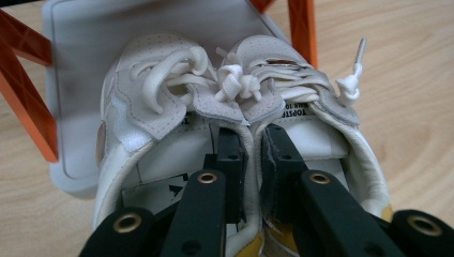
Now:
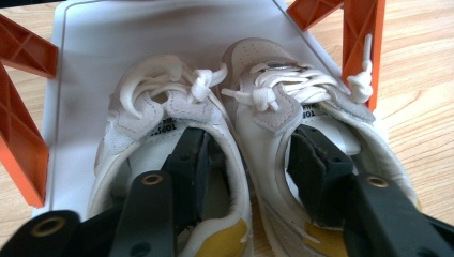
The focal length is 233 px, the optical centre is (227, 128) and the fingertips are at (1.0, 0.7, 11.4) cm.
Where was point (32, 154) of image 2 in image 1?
[44, 124]
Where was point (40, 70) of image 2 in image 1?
[40, 59]
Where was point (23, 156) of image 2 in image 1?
[38, 124]
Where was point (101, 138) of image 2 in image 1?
[99, 117]
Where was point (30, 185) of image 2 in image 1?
[47, 146]
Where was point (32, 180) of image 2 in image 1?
[47, 142]
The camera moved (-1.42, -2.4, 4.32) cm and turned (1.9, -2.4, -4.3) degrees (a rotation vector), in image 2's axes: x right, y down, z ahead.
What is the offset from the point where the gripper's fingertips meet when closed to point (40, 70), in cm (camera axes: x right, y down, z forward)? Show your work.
In image 1: (40, 59)
Lens distortion: small
With the camera's turn undone = (40, 59) rotated by (-1.9, 2.4, 4.3) degrees = (62, 56)
Shift in x = 62 - 40 = 22 px
Pixels from centre = 62 - 227 = -165 px
Depth = (focal length * move right - pixels from centre * move ahead) / shift = (233 * (-1.42) - (-165) * 4.32) / 22 = (-330.86 - (-712.8)) / 22 = 381.94 / 22 = 17.4 cm
Right of the camera: about -14.1 cm
Down from the camera: about -4.4 cm
From the fingertips = (right, down, depth) - fingertips = (-14.1, -4.4, 17.4) - (1.0, 0.7, 11.4) = (-15.1, -5.1, 6.0) cm
Is that point where the fingertips would close? no
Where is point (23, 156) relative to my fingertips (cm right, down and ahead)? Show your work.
In image 1: (38, 124)
Lens distortion: small
With the camera's turn undone = (38, 124) rotated by (-1.9, 2.4, 4.3) degrees = (54, 118)
Shift in y = 118 - 156 = -38 px
Pixels from centre = 118 - 128 = -10 px
Depth = (focal length * move down - pixels from centre * move ahead) / shift = (233 * (-2.4) - (-10) * 4.32) / (-38) = (-559.2 - (-43.2)) / (-38) = -516 / (-38) = 13.6 cm
Right of the camera = (x - centre x) * depth / focal length = (23 - 227) * 13.6 / 233 = -11.9 cm
Down from the camera = (y - centre y) * depth / focal length = (156 - 128) * 13.6 / 233 = 1.6 cm
From the fingertips = (right, down, depth) - fingertips = (-11.9, 1.6, 13.6) - (1.0, 0.7, 11.4) = (-12.9, 0.9, 2.2) cm
Is that point where the fingertips would close? no
